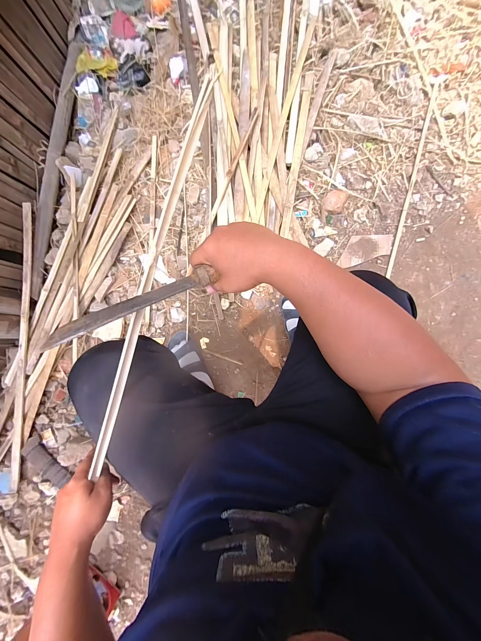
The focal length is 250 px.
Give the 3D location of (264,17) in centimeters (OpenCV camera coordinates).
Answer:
(8.1, -101.7, 83.4)

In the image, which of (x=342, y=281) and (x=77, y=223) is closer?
(x=342, y=281)

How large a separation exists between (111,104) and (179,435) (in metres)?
1.129

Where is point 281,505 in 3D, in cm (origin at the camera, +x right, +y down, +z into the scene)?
(4.6, 20.8, 28.0)

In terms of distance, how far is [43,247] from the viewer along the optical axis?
796 mm

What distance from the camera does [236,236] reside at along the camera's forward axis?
0.301 m

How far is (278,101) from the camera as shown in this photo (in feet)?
2.597

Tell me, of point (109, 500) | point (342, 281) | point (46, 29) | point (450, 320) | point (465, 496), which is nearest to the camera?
point (465, 496)

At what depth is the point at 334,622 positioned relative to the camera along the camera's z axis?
16.7cm

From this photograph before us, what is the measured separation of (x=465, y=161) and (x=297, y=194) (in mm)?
512

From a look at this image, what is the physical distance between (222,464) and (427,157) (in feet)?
3.347

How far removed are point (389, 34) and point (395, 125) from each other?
293 millimetres

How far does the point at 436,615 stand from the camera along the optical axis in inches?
5.99

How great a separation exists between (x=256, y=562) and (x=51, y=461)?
2.692ft

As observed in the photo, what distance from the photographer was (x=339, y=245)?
30.88 inches

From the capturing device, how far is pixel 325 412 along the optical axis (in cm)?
39.0

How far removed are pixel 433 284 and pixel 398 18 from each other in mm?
839

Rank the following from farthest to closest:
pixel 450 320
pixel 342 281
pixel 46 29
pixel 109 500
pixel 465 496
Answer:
1. pixel 46 29
2. pixel 450 320
3. pixel 109 500
4. pixel 342 281
5. pixel 465 496

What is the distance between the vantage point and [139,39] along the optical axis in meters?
0.866

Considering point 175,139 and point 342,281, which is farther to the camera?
point 175,139

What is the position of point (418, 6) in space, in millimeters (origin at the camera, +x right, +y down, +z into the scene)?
(556, -980, 776)

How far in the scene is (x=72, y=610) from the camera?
30.8 centimetres
